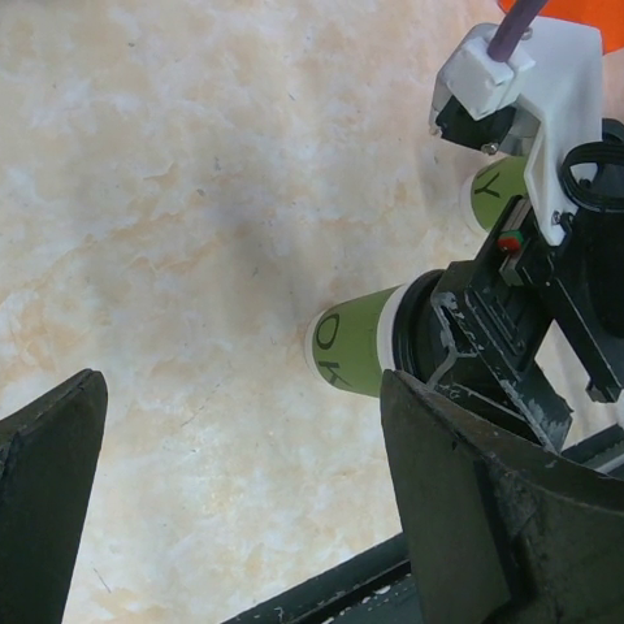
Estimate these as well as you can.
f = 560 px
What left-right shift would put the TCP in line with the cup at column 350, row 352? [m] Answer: 0.071 to the right
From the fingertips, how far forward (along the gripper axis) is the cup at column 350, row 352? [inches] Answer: 5.4
